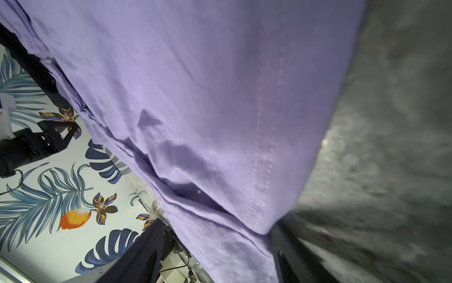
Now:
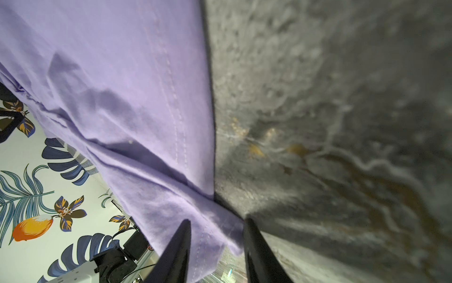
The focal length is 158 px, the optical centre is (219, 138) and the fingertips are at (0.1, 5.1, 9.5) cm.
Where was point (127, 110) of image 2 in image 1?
[200, 169]
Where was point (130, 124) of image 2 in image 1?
[202, 182]
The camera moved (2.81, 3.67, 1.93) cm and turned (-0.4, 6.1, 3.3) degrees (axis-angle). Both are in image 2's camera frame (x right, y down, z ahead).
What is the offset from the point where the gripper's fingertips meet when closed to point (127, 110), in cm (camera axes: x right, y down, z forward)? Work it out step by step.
Match in image 1: (200, 169)
Lens distortion: small
With the camera's turn undone = (200, 169) rotated by (0.4, -6.1, -3.3) degrees = (185, 170)
Disparity in y = 170 - 110 = 60 px
Pixels from centre = 170 - 138 = 32 px
Depth = (focal length × move down - pixels from centre × move ahead) / disparity = (158 × 3.67 - 32 × 1.93) / 60 = (579.86 - 61.76) / 60 = 518.1 / 60 = 8.6 cm
Right of the camera = (x - centre x) × depth / focal length = (127 - 219) × 8.6 / 158 = -5.0 cm
Down from the camera = (y - centre y) × depth / focal length = (110 - 138) × 8.6 / 158 = -1.5 cm
From the fingertips = (right, down, depth) - fingertips = (-5.0, -1.5, 8.6) - (0.1, 5.1, 9.5) = (-5.1, -6.6, -0.9) cm
Is that point where the fingertips would close? no
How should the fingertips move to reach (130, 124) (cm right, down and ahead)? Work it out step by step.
Match in image 1: (202, 182)
Lens distortion: small, but non-square pixels can throw off triangulation
Depth by eye ≈ 8.3 cm
Right of the camera = (x - centre x) × depth / focal length = (130 - 219) × 8.3 / 158 = -4.7 cm
Down from the camera = (y - centre y) × depth / focal length = (124 - 138) × 8.3 / 158 = -0.7 cm
From the fingertips = (right, down, depth) - fingertips = (-4.7, -0.7, 8.3) - (0.1, 5.1, 9.5) = (-4.8, -5.8, -1.2) cm
Is that point where the fingertips would close? no
